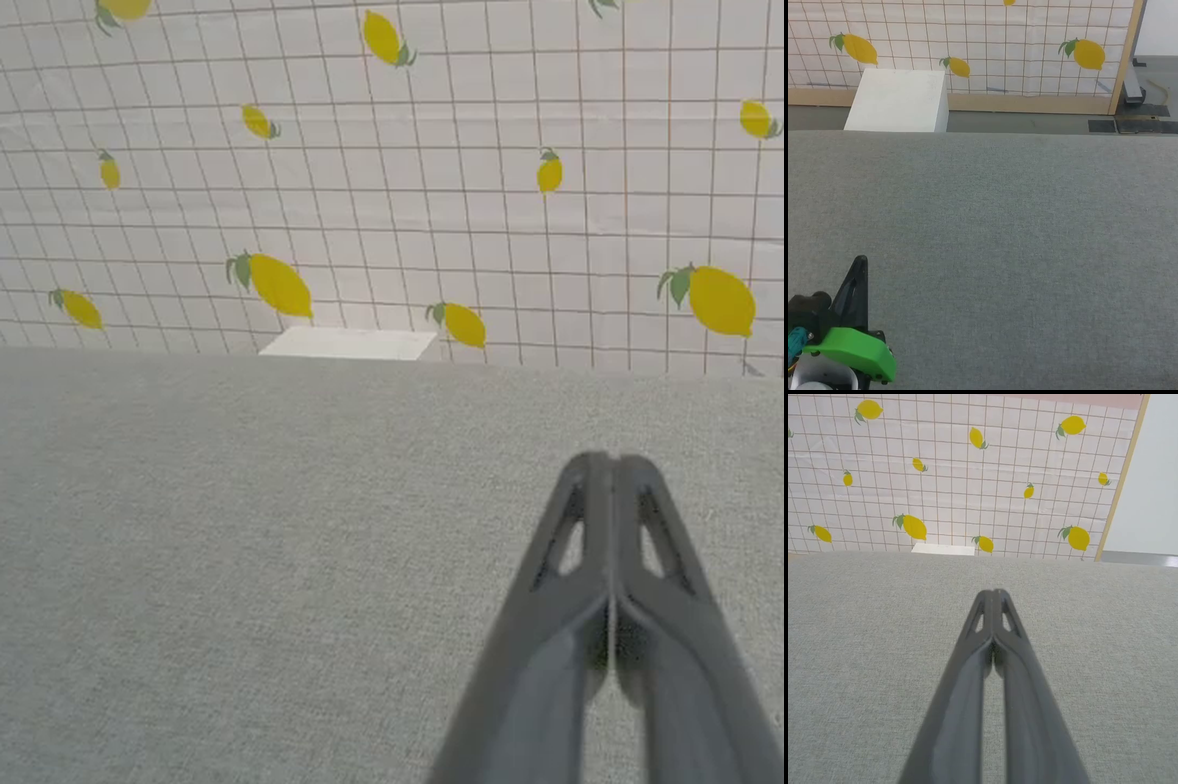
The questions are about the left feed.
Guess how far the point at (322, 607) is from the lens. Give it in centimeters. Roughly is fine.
Estimated at 30 cm.
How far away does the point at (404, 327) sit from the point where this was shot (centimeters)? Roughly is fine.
107 cm or so.
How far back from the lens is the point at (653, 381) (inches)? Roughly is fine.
17 in from the camera.
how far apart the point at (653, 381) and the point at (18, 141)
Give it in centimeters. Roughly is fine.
I'd say 102 cm.
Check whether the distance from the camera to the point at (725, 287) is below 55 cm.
no
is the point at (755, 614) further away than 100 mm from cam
yes
